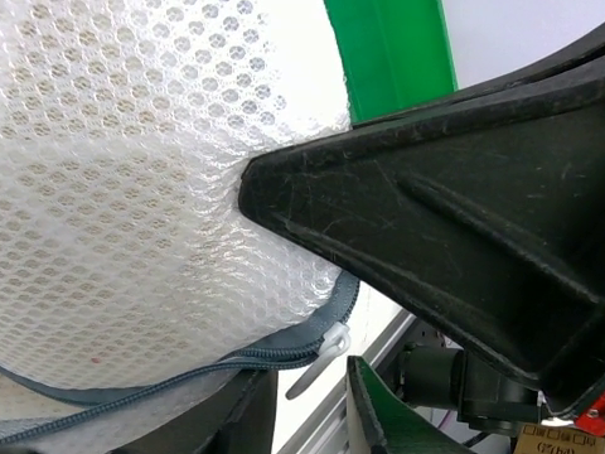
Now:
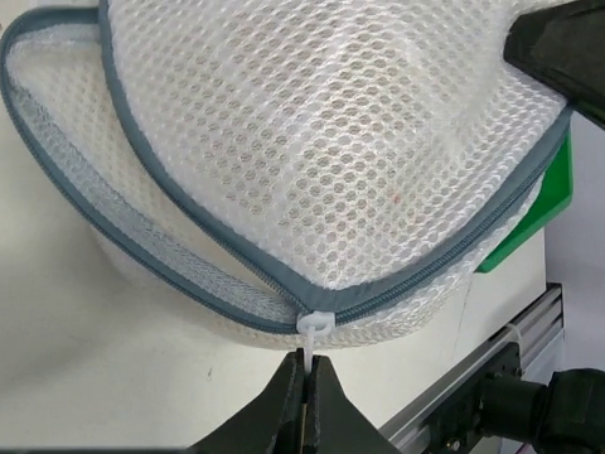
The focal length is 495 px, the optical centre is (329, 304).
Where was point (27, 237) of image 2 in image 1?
out of view
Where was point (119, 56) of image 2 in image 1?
out of view
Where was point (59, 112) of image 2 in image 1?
out of view
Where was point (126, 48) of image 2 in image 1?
out of view
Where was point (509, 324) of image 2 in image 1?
hidden
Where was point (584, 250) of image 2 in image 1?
hidden
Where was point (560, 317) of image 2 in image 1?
hidden
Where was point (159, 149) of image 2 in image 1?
out of view
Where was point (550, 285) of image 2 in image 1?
hidden
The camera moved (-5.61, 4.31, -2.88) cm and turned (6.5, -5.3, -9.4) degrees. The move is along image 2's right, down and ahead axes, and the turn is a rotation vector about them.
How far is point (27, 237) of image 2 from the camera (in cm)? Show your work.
Same point in image 1: out of view, so can't triangulate
Estimated depth ≈ 20.1 cm
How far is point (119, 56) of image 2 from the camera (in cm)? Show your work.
Same point in image 1: out of view, so can't triangulate
Estimated depth ≈ 13.6 cm
